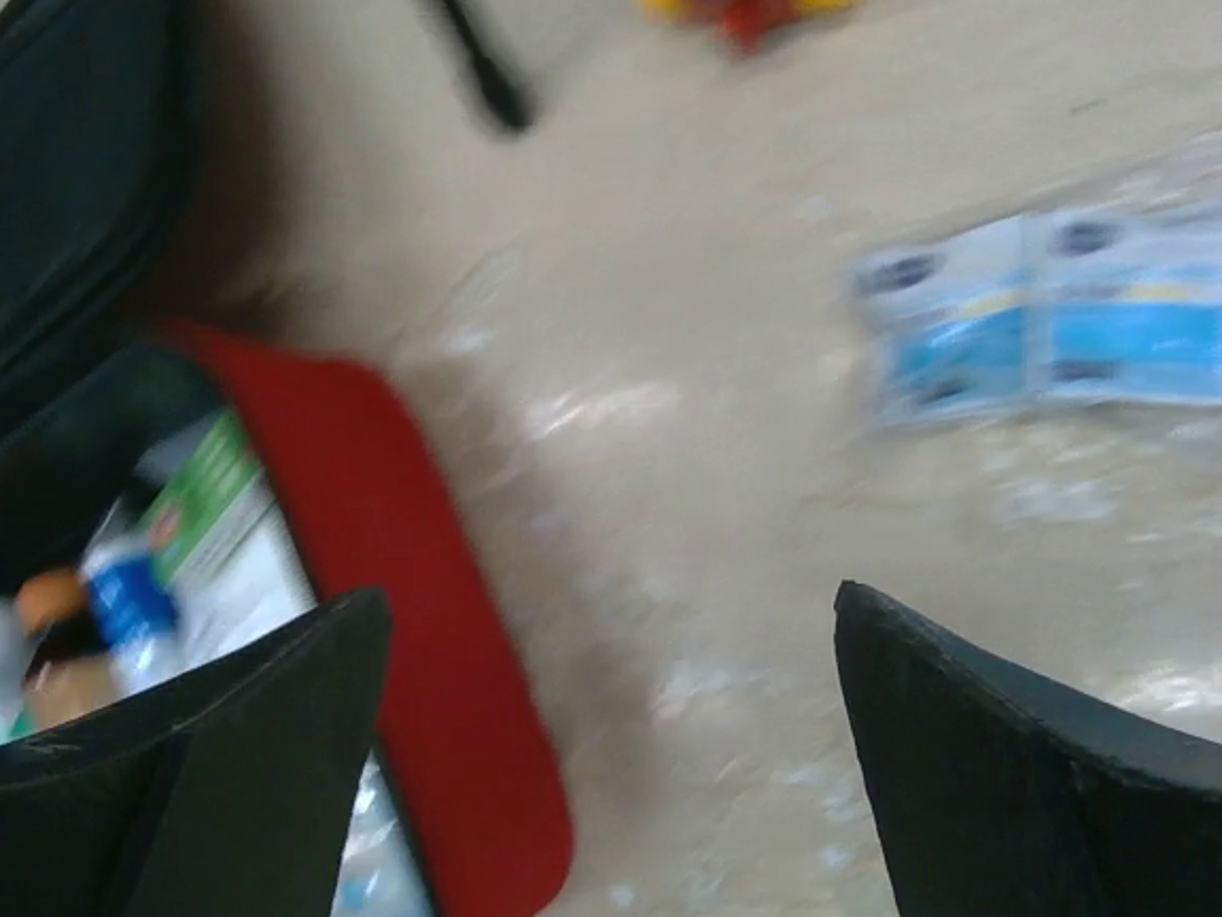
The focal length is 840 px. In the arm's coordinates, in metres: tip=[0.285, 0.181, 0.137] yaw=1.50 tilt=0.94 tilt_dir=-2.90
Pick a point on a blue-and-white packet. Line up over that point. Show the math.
Blue-and-white packet: pixel (1068, 310)
Going straight down, the gripper lands at: (767, 560)
Error right in the image ≈ 0.083 m
Error up in the image ≈ 0.068 m
Image right, in the arm's axes = (cos(yaw), sin(yaw)) = (cos(1.50), sin(1.50)) = (0.071, 0.997)
Image up, in the arm's axes = (-sin(yaw), cos(yaw)) = (-0.997, 0.071)
Move = error right · image right + error up · image up = 0.083 · (0.071, 0.997) + 0.068 · (-0.997, 0.071) = (-0.062, 0.088) m
Target = tip + move = (0.285, 0.181) + (-0.062, 0.088) = (0.223, 0.269) m
Distance to move = √((-0.062)² + 0.088²) = 0.108 m
Lined up to begin with (within 0.02 m)? 0.108 ≥ 0.02, so no
